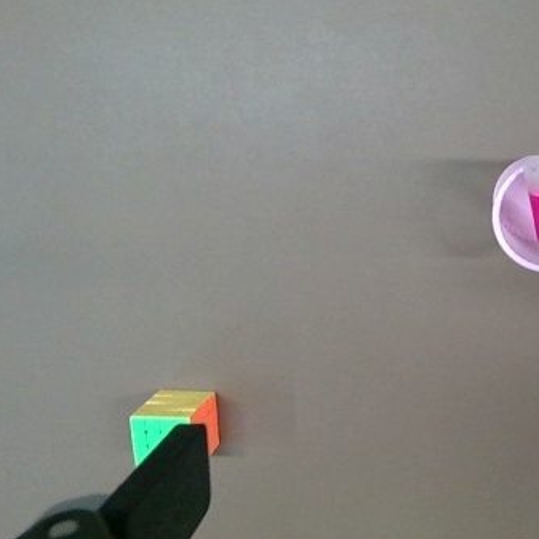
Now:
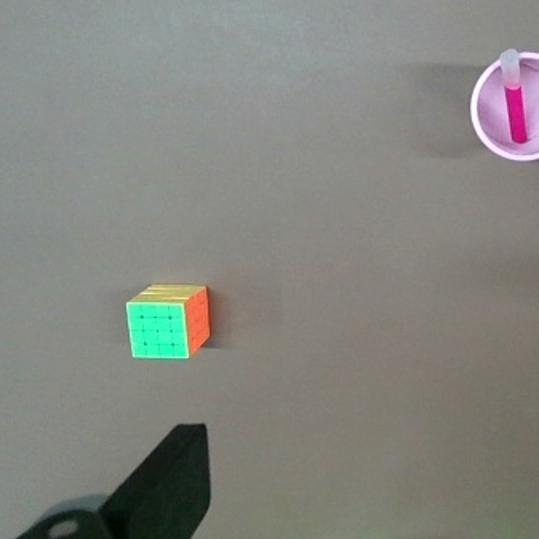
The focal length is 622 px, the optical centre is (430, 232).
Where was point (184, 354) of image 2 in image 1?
hidden
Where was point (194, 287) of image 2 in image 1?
[202, 394]
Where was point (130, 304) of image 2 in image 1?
[134, 418]
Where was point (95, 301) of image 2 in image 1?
[99, 407]
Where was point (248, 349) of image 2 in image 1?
[260, 457]
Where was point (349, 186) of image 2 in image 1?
[364, 287]
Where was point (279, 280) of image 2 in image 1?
[291, 385]
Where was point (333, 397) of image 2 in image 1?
[350, 508]
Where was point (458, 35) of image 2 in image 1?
[478, 129]
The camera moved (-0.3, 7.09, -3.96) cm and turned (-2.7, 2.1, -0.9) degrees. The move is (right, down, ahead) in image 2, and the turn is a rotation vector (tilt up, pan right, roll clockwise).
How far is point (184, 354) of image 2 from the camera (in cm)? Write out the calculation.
Same point in image 1: hidden, so can't triangulate
Depth ≈ 62.3 cm
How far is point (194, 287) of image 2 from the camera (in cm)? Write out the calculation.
Same point in image 1: (202, 394)
Lens distortion: small
Corrected for the turn = (202, 394) rotated by (2.7, -2.1, 0.9) degrees = (176, 361)
Disparity in y = 361 − 287 = 74 px
Pixels from centre = 361 − 232 = 129 px
Depth = (focal length × move down − pixels from centre × move ahead) ÷ disparity = (622 × 7.09 − 129 × (-3.96)) ÷ 74 = (4409.98 − (-510.84)) ÷ 74 = 4920.82 ÷ 74 = 66.5 cm
